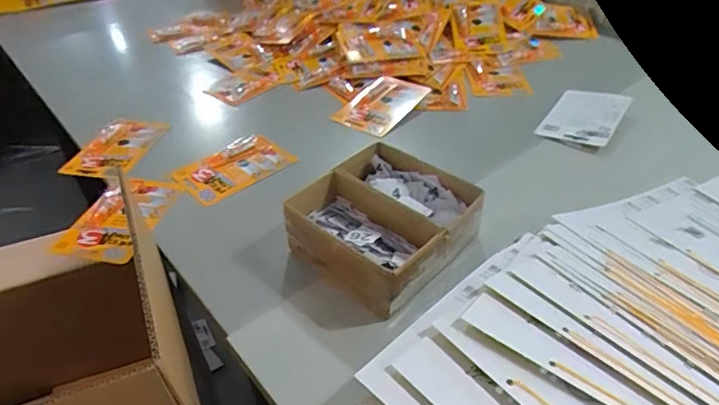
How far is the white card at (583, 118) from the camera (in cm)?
80.3
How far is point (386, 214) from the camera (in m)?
0.56
